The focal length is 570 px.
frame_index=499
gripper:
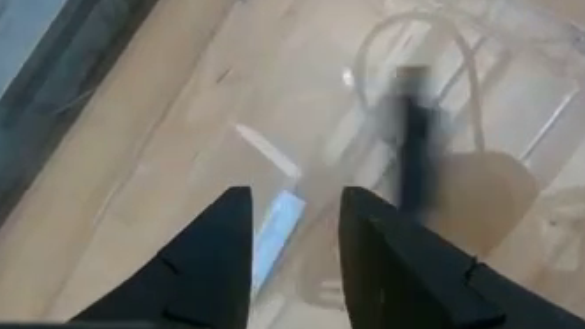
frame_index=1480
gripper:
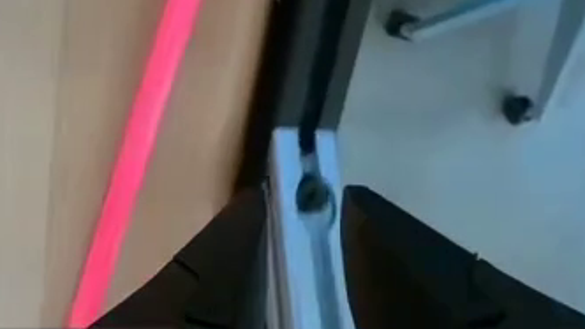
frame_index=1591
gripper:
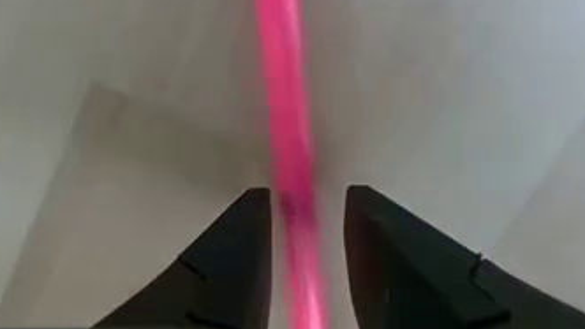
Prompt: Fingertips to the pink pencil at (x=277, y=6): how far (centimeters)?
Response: ~4.0cm

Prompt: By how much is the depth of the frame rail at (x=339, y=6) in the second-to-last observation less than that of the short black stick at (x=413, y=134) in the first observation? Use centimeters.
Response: 3.3cm

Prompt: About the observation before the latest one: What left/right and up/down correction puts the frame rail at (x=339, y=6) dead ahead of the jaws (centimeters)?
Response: Right: 1.4cm; up: 3.2cm

